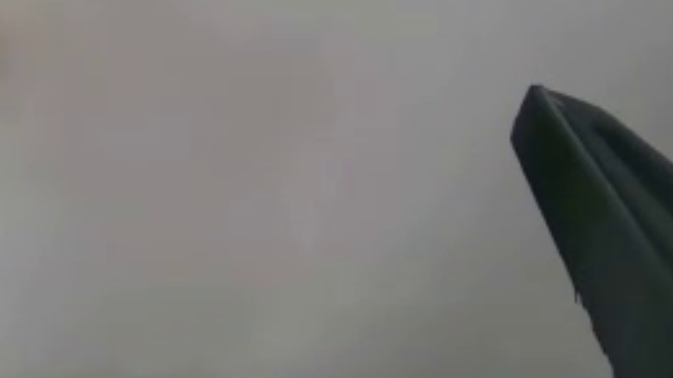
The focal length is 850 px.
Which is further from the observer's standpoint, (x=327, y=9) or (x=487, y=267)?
(x=487, y=267)

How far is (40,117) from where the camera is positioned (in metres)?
0.29

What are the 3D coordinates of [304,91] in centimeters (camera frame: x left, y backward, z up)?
(1.3, -30.4, 3.5)

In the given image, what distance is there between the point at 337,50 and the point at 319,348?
0.589 ft

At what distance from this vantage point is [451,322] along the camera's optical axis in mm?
422

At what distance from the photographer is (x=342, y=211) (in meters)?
0.35

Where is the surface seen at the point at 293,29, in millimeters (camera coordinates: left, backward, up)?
(15, -285, 54)

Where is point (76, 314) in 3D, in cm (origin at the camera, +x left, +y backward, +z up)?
(11.9, -37.2, -5.8)

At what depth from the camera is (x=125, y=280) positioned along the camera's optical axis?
1.187ft

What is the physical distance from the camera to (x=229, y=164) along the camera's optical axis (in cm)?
32.3

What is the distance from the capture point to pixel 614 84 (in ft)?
1.08

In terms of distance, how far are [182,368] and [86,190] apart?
13.5 centimetres

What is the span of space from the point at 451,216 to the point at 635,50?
0.10m

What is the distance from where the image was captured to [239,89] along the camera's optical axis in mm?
298

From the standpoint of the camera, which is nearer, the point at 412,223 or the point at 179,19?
the point at 179,19

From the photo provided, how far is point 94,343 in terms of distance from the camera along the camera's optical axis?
0.39 metres

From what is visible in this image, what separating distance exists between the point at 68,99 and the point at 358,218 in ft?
0.44

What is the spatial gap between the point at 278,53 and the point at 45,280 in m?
0.15

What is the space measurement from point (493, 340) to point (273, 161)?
0.17 metres

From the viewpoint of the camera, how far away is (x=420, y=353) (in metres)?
0.44
